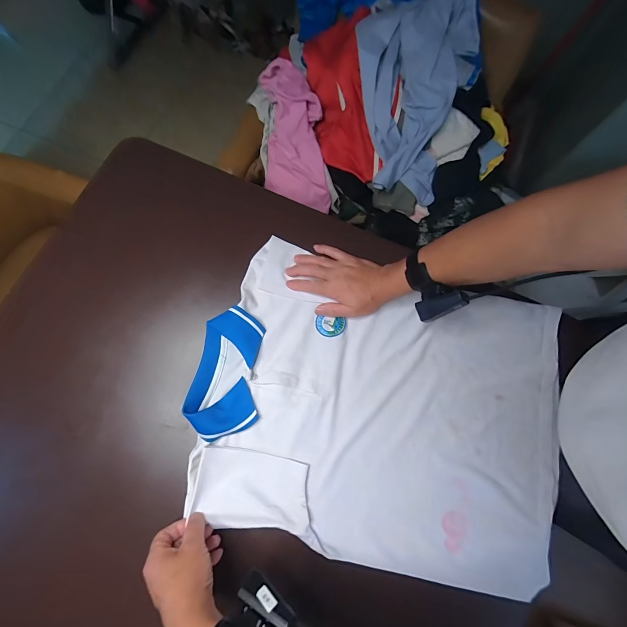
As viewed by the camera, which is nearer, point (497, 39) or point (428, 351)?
point (428, 351)

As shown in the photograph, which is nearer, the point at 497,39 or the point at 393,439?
the point at 393,439

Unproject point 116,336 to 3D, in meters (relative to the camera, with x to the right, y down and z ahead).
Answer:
(-0.346, 0.040, 0.550)

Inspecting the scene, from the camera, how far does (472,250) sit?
0.391m

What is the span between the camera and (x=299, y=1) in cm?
76.8

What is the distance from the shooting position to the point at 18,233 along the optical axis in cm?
87.0

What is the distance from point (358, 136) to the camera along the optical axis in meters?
0.743

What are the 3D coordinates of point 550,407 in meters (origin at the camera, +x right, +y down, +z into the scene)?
(0.392, 0.155, 0.517)

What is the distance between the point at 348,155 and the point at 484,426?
2.191ft

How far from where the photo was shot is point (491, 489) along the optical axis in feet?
1.596

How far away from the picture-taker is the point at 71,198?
78.1 cm

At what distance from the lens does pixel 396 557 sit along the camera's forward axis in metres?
0.462

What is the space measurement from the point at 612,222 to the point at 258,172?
2.410 ft

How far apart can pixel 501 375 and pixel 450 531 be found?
0.257m

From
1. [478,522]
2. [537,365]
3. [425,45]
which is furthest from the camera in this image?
[425,45]

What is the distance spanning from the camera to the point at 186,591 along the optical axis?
351 millimetres

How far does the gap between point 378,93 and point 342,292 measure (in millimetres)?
507

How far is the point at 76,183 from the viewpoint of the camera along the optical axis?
774mm

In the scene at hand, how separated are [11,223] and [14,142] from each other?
3.818 feet

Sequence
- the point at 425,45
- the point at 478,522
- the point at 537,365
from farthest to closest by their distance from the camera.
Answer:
the point at 425,45 → the point at 537,365 → the point at 478,522

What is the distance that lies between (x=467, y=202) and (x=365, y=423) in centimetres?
55.4

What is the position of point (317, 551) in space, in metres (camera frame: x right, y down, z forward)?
(0.006, 0.347, 0.456)
